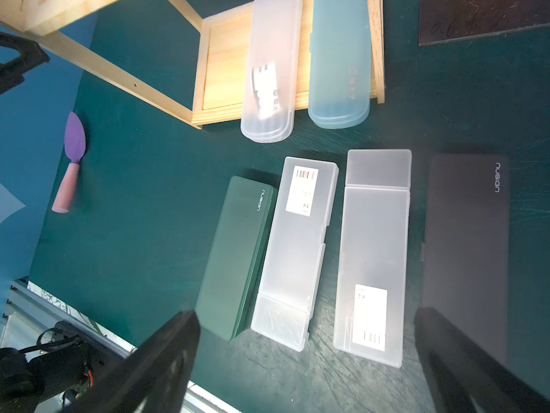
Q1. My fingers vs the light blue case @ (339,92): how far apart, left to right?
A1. right: 1.8 inches

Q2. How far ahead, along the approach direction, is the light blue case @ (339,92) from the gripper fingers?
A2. 9.5 inches

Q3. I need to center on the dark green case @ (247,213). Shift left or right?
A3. left

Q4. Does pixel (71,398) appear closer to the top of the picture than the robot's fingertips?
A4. no

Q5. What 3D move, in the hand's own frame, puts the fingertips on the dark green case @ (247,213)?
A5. left: 3.0 inches; down: 2.9 inches; forward: 8.5 inches

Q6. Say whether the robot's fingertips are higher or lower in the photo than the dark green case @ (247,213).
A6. lower

